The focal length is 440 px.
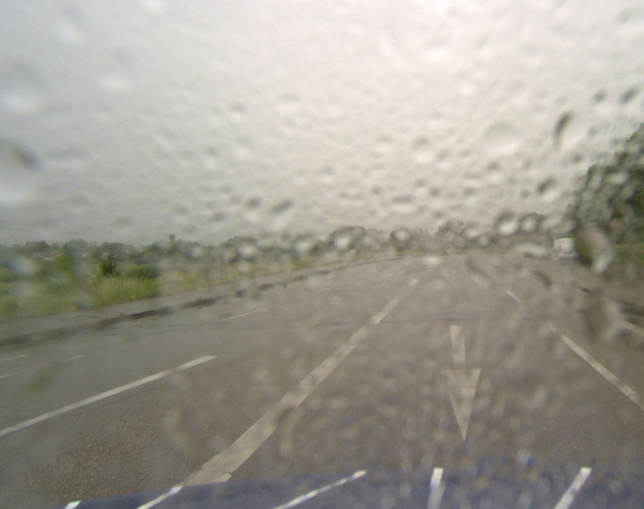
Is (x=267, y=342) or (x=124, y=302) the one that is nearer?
(x=267, y=342)

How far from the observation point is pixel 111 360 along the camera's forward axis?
8.65 meters

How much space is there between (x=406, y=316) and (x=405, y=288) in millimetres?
6329

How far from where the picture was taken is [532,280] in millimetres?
16405

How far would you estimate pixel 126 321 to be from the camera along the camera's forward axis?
43.4 feet

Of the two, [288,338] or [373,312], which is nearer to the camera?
[288,338]

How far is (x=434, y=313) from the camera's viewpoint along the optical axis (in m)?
10.2

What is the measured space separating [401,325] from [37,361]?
21.2 feet

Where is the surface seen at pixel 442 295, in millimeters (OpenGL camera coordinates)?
(3977, -1322, -13628)

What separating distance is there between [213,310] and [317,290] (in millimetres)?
4846

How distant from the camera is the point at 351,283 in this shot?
20.7m

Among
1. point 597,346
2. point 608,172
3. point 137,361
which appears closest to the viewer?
point 597,346

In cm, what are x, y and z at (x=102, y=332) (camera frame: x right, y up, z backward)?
(-496, -188, -1243)

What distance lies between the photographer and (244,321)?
11.9 m

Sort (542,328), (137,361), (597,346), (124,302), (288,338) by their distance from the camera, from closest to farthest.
(597,346) < (542,328) < (137,361) < (288,338) < (124,302)

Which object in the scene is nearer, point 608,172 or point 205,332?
point 205,332

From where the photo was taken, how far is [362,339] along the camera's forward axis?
8.04 metres

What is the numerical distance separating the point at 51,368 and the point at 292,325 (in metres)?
4.00

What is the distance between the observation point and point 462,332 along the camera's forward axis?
7.80 m

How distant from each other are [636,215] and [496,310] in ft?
124

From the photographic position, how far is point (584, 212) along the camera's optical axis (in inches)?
1844

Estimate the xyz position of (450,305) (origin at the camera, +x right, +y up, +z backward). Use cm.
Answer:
(350, -139, -1130)

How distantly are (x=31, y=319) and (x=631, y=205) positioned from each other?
4190 cm
